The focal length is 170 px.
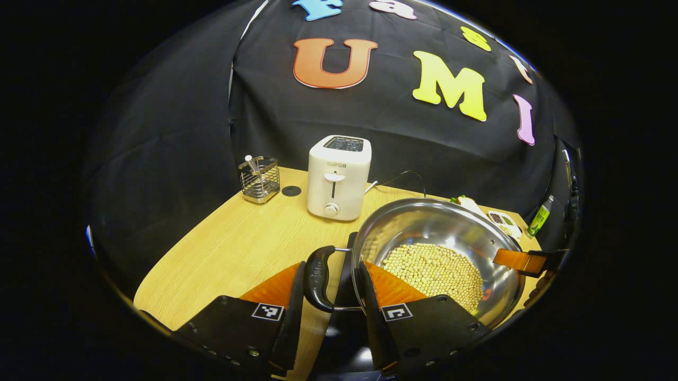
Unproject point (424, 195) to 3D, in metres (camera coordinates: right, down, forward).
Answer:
(0.319, 0.009, 0.564)

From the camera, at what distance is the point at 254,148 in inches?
24.98

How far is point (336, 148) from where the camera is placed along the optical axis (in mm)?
336

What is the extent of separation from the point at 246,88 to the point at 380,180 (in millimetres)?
716

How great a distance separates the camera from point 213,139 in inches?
20.15

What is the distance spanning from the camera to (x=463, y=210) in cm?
23.5

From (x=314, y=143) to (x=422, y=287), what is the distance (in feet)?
1.952

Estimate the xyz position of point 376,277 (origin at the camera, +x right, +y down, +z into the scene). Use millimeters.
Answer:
(30, 73, 113)

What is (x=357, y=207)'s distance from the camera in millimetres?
359

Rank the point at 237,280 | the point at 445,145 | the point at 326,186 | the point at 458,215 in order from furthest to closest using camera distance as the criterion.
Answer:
the point at 445,145 > the point at 326,186 > the point at 458,215 > the point at 237,280

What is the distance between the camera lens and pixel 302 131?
0.585 m

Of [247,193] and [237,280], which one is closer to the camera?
[237,280]

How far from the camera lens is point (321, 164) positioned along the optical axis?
30.8 cm

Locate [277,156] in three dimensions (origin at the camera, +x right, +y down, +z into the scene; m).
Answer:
(-0.245, -0.172, 0.647)

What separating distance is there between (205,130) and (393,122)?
728mm

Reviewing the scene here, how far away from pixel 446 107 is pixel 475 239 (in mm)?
580

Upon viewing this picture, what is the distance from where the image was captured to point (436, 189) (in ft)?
2.103

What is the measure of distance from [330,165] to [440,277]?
0.283 metres

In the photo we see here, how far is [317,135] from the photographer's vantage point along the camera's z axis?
59.0 centimetres

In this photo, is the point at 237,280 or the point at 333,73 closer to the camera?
the point at 237,280

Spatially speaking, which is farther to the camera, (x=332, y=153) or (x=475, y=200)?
(x=475, y=200)

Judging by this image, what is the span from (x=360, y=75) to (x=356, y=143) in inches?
13.67

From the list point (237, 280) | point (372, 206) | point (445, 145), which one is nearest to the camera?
point (237, 280)
